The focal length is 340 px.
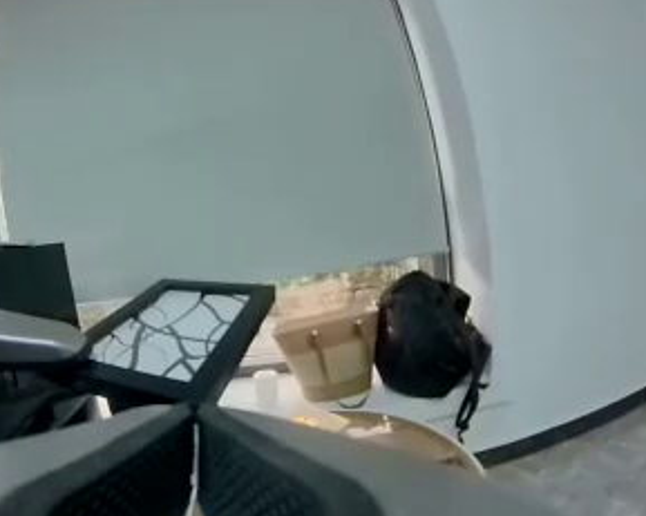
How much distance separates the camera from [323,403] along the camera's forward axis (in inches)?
41.94

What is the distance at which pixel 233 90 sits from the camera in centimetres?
102.9

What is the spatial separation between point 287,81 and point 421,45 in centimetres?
47.6

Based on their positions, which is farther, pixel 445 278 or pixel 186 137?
pixel 445 278

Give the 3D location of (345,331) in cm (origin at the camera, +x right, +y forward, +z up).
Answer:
(7.2, 106.1, -22.4)

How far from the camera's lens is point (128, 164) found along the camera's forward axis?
999 millimetres

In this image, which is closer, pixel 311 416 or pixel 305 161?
pixel 311 416

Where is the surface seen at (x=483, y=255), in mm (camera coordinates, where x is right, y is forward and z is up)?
(488, 1054, 3)

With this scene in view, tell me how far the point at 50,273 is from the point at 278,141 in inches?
32.80

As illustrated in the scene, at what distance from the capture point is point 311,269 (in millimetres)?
1148

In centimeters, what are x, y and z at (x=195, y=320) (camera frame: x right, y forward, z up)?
(-8.8, 22.6, -4.6)

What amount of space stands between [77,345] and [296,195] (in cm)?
99.6

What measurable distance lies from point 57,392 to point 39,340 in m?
0.039

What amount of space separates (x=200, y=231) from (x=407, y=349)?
0.730 m

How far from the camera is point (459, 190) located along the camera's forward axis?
1.115 meters

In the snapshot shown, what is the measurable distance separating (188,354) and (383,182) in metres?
1.045

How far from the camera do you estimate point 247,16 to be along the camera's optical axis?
1.002 m

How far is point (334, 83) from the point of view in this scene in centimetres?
108.3

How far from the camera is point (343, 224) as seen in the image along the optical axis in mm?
1145

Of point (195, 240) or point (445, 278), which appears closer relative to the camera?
point (195, 240)

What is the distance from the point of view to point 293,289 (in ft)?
4.815
